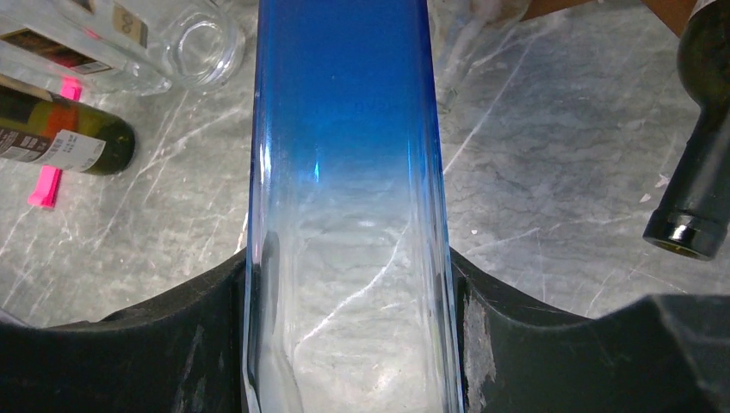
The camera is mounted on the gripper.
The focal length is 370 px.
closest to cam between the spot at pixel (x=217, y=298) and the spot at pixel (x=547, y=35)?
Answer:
Of the spot at pixel (x=217, y=298) and the spot at pixel (x=547, y=35), nearest the camera position is the spot at pixel (x=217, y=298).
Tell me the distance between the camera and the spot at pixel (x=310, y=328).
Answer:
The estimated depth of the spot at pixel (x=310, y=328) from the camera is 10.1 cm.
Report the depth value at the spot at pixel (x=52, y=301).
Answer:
The camera sees the spot at pixel (x=52, y=301) at a depth of 44.6 cm.
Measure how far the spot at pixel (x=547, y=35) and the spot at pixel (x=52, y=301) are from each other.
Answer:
Measured point to point, the spot at pixel (x=547, y=35) and the spot at pixel (x=52, y=301) are 60.1 cm apart.
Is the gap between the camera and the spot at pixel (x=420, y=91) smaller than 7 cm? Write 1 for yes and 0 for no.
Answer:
0
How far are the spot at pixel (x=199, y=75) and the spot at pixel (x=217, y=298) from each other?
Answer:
In the real scene, the spot at pixel (x=199, y=75) and the spot at pixel (x=217, y=298) are separated by 38.8 cm, point to point.
